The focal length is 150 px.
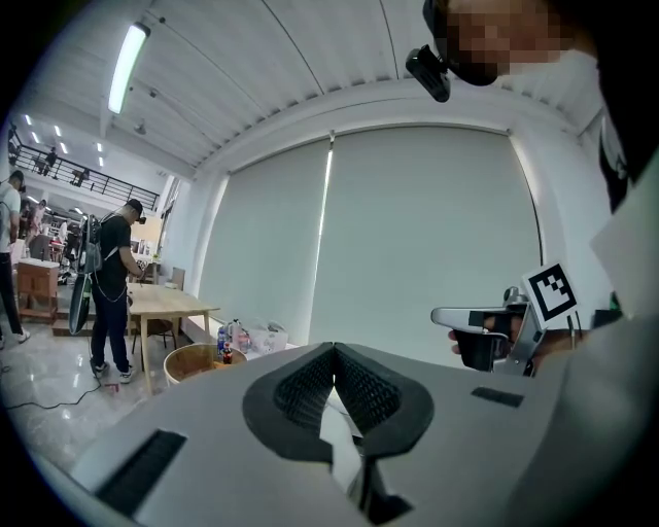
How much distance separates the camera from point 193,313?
1016 millimetres

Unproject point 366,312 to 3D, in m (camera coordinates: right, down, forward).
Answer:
(0.231, 0.316, 1.009)

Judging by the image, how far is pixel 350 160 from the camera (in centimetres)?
118.0

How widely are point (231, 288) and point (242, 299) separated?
23.0 cm

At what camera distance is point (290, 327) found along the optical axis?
121.0 centimetres

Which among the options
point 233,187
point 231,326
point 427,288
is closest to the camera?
point 427,288

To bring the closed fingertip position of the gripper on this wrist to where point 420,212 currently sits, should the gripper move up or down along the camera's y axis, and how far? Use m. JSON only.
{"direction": "up", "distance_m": 0.411}

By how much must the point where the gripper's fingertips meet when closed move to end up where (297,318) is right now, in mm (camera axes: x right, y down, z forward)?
(-284, 374, 1089)

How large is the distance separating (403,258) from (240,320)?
5.268 ft

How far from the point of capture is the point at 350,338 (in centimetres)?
102.6

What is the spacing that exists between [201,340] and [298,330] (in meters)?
1.281

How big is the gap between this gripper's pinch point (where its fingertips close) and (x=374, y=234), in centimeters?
101.4

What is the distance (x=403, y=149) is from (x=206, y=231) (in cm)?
241.7

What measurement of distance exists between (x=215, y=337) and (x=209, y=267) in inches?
37.99

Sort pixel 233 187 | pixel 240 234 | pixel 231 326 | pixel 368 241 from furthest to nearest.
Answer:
pixel 233 187
pixel 240 234
pixel 231 326
pixel 368 241

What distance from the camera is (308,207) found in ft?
4.172

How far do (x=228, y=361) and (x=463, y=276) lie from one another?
162.1 centimetres

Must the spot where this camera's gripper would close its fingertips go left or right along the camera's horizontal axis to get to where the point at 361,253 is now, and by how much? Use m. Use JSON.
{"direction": "right", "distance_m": 0.202}

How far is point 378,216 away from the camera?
104.6 cm

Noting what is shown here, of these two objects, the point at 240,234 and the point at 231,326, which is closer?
the point at 231,326

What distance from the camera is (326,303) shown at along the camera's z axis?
3.671 feet

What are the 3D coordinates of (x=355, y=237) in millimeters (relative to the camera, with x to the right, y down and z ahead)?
(172, -201, 1091)

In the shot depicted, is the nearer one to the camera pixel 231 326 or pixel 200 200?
pixel 231 326

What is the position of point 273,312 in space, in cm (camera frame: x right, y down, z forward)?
(-50.9, 41.2, 128.7)

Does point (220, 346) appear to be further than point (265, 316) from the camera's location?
No

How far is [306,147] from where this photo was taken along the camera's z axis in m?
1.386

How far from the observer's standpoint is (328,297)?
3.662ft
